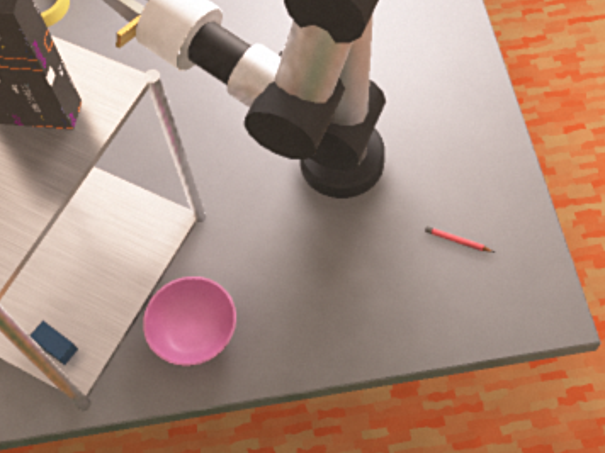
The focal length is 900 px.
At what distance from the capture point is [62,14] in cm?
130.9

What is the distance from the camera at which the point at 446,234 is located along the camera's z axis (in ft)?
3.650

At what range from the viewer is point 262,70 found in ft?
3.076

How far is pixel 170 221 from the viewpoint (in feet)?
3.742

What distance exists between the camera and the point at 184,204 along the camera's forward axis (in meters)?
1.161

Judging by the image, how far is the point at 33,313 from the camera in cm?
109.5

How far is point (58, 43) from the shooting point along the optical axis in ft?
2.955
